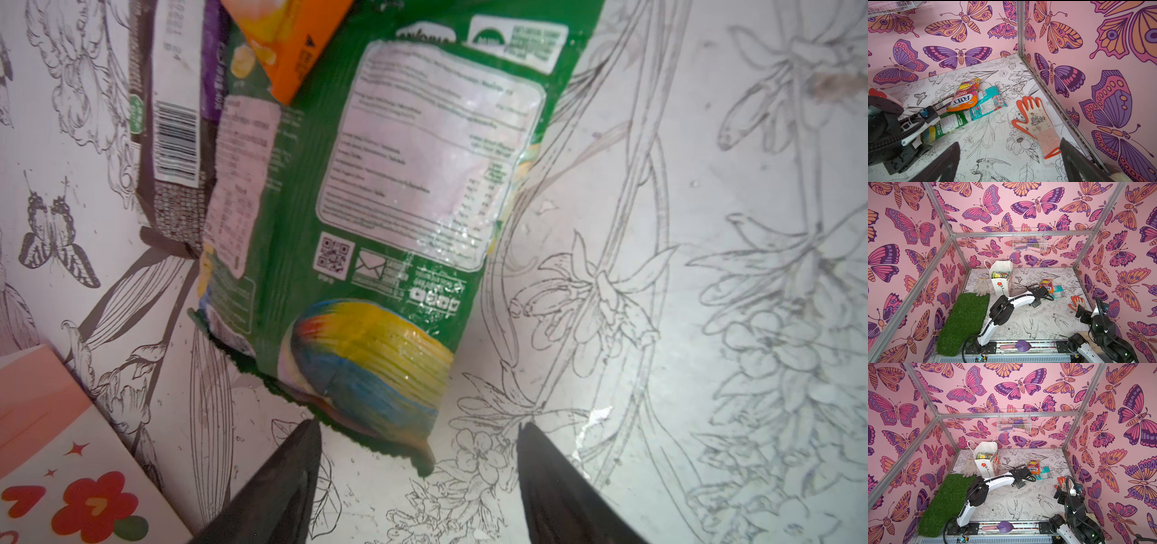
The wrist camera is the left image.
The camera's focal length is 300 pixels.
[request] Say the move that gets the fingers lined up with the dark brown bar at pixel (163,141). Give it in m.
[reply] left: 0.109 and up: 0.073
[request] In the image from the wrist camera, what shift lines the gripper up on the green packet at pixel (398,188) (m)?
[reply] left: 0.004 and up: 0.065
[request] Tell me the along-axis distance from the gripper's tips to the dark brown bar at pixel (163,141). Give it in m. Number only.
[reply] 0.082
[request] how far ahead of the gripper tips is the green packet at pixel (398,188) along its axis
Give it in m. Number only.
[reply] 0.036
